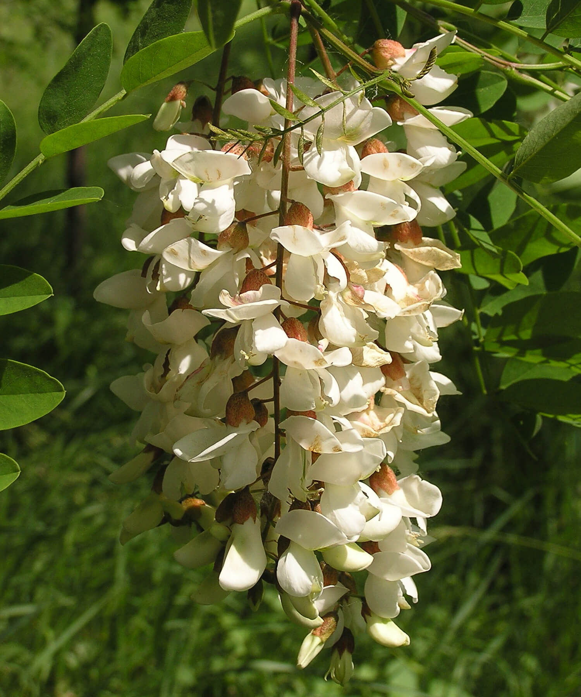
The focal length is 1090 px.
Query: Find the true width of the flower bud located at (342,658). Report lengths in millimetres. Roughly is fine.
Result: 6mm
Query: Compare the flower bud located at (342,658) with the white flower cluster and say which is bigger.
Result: The white flower cluster
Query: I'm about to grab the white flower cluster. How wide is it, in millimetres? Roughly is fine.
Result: 74mm
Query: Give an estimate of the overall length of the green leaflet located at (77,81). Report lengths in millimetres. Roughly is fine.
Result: 31mm
